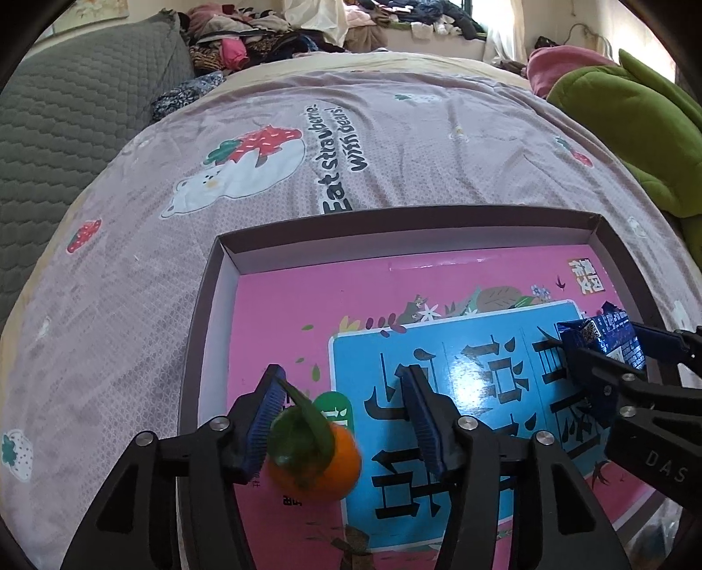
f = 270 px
**From where this photo was taken, how far away is the surface at (216,397)?**
4.7 inches, roughly.

**The surface at (218,342) or the surface at (391,278), which one's closer?**
I'd say the surface at (218,342).

**Which has the larger distance to the camera, the surface at (344,325) or the surface at (327,443)?**
The surface at (344,325) is deeper.

**Please compare the surface at (195,447) and the surface at (269,422) and say which is nearer to the camera.**
The surface at (195,447) sits closer.

**Distance from the surface at (327,443) to the surface at (344,325)?**
Looks like 2.8 inches.

